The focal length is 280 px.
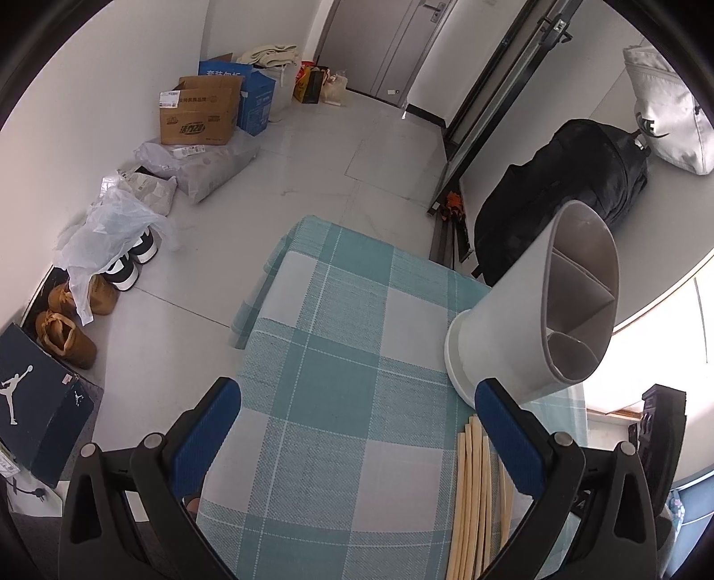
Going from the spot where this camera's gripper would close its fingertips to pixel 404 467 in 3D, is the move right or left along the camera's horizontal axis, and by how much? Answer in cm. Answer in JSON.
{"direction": "right", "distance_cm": 3.8}

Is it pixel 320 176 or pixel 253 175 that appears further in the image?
pixel 320 176

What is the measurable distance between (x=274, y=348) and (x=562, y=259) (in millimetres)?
218

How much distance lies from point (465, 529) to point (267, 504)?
0.164m

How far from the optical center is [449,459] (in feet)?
0.651

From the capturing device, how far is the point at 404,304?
265mm

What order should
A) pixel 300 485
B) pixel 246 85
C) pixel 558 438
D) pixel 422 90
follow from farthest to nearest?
pixel 422 90 > pixel 246 85 > pixel 300 485 > pixel 558 438

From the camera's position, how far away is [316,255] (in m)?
0.257

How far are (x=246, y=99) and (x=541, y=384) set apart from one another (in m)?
1.190

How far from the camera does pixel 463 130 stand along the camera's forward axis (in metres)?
1.588

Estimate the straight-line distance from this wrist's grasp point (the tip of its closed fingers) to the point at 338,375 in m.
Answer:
0.080

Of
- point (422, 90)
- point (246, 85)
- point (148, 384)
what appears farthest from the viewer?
point (422, 90)

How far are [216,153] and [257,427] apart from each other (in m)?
0.908

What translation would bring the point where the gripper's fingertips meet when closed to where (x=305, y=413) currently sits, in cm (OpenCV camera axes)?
(-3.6, 4.3, 5.3)

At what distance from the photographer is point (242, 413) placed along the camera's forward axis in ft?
0.548

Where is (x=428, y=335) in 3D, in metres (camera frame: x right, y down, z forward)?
(0.068, 0.030, 0.256)

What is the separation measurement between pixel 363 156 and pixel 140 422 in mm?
1346

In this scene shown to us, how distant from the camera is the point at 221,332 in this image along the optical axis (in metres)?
0.600

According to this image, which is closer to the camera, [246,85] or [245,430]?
[245,430]

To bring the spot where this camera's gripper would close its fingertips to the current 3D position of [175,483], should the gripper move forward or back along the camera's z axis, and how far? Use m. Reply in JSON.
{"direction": "back", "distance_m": 0.080}

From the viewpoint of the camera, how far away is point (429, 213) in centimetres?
107.1

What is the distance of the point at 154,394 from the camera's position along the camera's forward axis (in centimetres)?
47.1

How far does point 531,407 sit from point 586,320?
0.414 feet

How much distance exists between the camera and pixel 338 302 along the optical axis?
240 millimetres

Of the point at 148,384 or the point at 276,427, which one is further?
the point at 148,384

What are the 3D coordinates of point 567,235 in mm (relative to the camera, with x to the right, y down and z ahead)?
(164, -53, 162)

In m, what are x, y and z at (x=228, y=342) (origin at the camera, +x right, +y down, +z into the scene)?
(-0.302, 0.090, 0.595)
